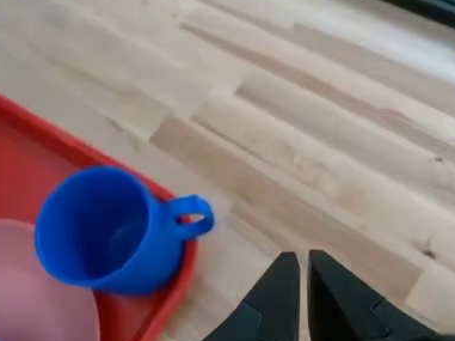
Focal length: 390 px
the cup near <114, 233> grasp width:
4.4 in
